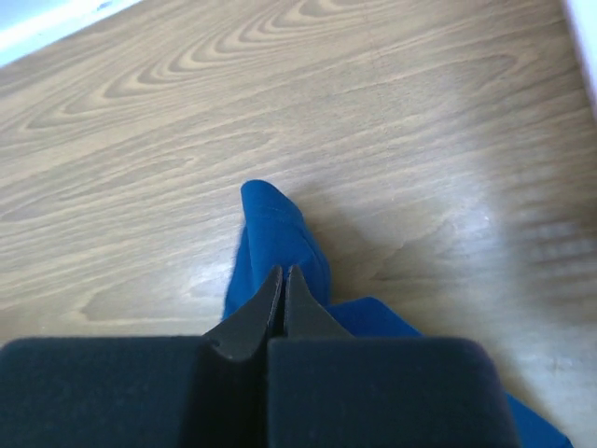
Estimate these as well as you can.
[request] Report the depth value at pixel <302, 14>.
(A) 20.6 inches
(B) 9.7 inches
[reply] B
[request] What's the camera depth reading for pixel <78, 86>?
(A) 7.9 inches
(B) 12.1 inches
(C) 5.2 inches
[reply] B
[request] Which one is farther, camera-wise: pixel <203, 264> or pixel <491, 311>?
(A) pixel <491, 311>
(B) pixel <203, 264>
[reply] B
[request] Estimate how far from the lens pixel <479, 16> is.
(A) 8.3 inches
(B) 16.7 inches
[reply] A
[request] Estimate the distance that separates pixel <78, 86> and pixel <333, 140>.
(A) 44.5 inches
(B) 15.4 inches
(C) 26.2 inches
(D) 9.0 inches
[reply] D
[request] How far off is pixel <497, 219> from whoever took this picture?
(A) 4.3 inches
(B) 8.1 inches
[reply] B
